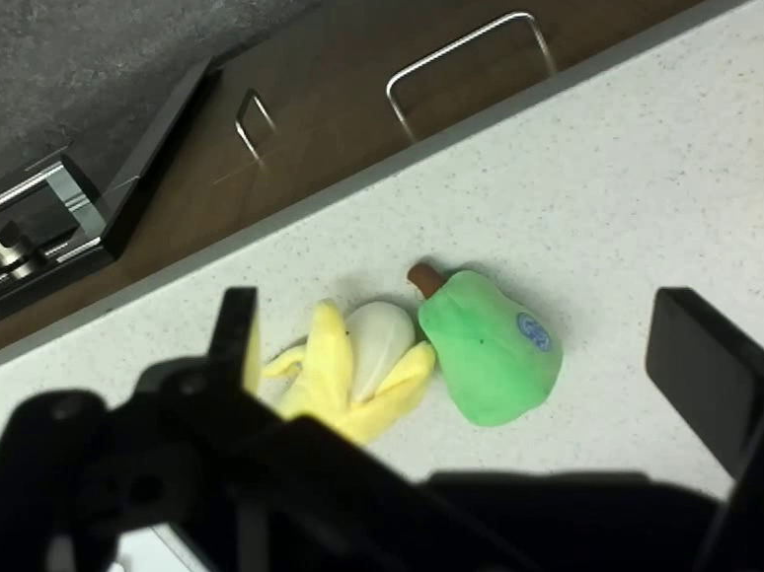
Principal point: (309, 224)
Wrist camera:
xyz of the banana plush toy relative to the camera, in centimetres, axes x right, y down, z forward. (2.9, 9.0, 39.8)
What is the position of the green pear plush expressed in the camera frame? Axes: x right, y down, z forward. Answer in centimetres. (10.1, 7.1, 38.1)
